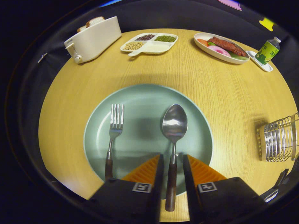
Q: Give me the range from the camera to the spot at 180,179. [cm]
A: 12.3 centimeters
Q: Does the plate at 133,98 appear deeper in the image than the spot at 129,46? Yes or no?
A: no
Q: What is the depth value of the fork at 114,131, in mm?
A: 172 millimeters
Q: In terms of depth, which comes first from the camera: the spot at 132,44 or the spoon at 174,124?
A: the spoon at 174,124
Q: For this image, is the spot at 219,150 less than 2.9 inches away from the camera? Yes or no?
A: no
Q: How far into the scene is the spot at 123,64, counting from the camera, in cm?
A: 25.3 centimeters
